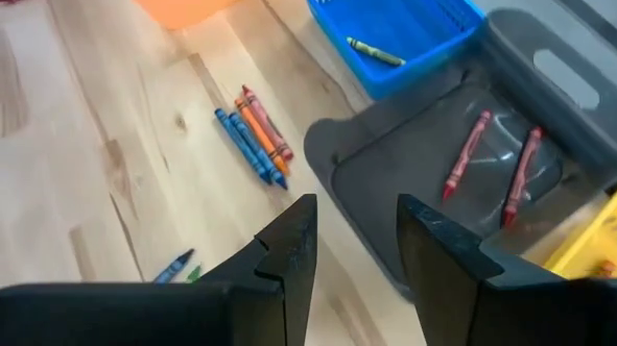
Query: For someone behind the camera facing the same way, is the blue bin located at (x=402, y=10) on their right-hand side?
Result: yes
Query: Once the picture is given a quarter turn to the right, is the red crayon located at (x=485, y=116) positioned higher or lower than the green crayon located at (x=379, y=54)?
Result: lower
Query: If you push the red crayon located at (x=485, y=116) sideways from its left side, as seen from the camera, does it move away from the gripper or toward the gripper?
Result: away from the gripper
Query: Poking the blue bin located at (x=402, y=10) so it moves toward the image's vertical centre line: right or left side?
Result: right
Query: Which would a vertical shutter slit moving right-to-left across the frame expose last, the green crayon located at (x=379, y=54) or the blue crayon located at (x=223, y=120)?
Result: the blue crayon
